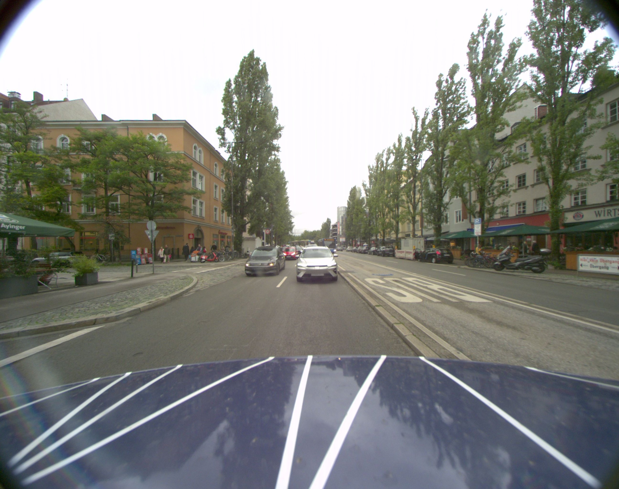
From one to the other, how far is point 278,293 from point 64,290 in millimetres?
8555

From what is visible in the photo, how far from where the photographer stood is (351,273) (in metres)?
12.0

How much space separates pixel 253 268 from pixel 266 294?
3839 mm

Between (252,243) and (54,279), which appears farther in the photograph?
(252,243)

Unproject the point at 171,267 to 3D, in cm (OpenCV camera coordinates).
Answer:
(-1162, 172, 1814)

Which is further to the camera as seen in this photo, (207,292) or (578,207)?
(578,207)

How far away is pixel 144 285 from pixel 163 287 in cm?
136

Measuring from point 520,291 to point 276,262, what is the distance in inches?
404

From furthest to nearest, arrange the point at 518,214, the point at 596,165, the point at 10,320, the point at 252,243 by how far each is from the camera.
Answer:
the point at 252,243
the point at 518,214
the point at 596,165
the point at 10,320

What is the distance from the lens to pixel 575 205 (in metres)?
18.8

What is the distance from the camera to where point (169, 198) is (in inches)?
935

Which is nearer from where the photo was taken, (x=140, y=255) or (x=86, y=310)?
(x=86, y=310)

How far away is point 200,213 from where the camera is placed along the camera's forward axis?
102 feet

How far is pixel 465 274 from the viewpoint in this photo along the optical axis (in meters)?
12.8

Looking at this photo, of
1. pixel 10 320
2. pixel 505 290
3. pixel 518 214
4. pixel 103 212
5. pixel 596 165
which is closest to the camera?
pixel 10 320

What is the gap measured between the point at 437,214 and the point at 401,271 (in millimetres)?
17977

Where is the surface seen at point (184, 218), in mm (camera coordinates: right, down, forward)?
(-15553, -3558, 26874)

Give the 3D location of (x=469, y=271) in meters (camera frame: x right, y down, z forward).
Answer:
(10.77, 1.64, 14.71)

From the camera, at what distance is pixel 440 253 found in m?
19.6

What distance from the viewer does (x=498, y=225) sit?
26249 mm

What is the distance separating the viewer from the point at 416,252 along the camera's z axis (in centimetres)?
2390

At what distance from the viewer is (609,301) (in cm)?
652

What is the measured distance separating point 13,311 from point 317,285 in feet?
28.4
